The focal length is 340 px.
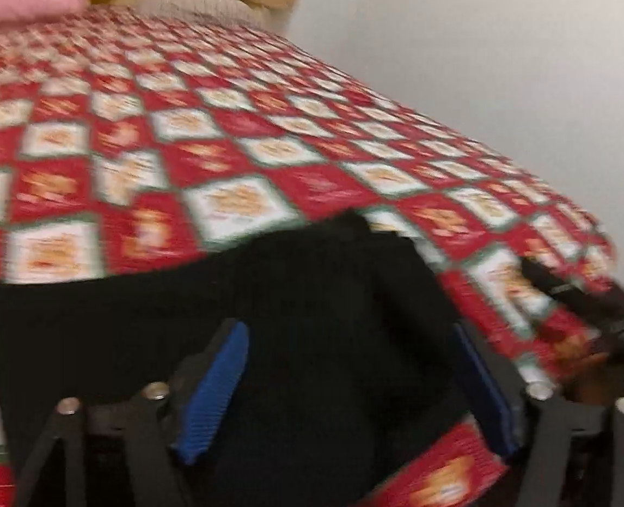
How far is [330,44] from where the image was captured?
1623 mm

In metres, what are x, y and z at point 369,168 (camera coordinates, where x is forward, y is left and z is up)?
(0.382, -0.068, 0.101)

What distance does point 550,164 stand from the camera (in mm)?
958

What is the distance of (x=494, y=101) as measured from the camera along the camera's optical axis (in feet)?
3.44

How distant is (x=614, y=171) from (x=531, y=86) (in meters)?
0.44

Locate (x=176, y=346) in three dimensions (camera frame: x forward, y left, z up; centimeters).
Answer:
(16.6, 7.4, -5.0)

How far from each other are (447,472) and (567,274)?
0.28m

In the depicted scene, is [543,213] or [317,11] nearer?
[543,213]

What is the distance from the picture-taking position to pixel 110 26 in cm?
68.9

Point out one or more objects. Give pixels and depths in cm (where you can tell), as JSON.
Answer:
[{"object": "white wall", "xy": [520, 28], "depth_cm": 86.4}, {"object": "black pants", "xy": [223, 311]}]

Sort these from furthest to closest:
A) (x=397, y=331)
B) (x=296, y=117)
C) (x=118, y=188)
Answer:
(x=296, y=117)
(x=118, y=188)
(x=397, y=331)

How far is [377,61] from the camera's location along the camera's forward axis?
4.589 ft

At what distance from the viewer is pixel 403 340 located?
20.3 cm

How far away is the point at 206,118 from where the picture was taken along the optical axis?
399 mm

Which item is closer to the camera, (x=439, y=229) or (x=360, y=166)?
(x=439, y=229)

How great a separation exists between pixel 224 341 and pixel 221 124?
14.37 inches

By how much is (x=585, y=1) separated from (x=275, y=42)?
47.06 inches

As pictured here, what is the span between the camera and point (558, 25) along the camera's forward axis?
74.9cm
